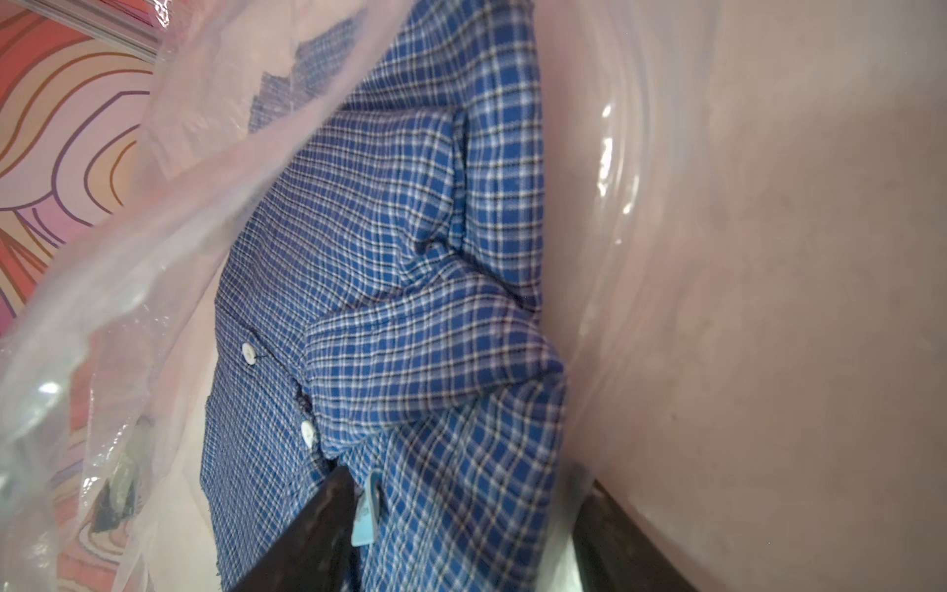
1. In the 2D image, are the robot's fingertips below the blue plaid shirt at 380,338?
yes
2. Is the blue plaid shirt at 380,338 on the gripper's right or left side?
left
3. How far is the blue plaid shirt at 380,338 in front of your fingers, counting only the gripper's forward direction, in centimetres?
approx. 4.1 centimetres
